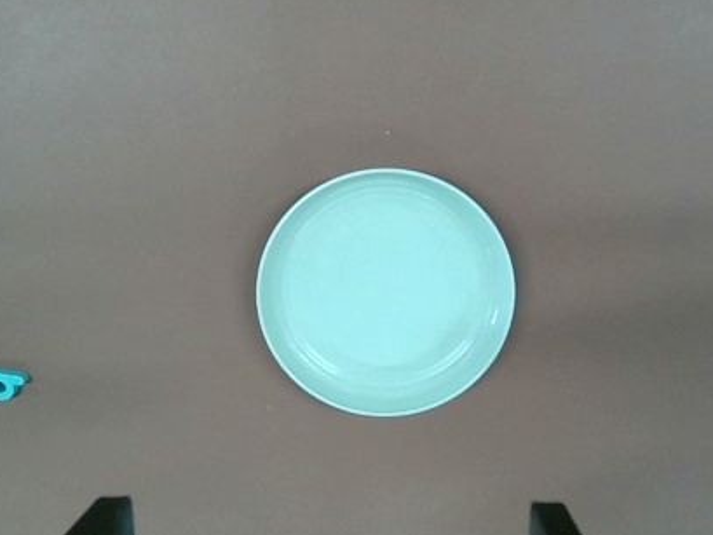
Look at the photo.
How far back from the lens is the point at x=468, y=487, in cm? approximately 58.4 cm
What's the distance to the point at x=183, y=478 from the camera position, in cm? approximately 59.1 cm
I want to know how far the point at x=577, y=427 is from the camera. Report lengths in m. approximately 0.566 m
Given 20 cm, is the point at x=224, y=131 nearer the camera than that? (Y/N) N
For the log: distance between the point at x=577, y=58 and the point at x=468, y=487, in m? approximately 0.365 m
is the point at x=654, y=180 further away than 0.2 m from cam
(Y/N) Y
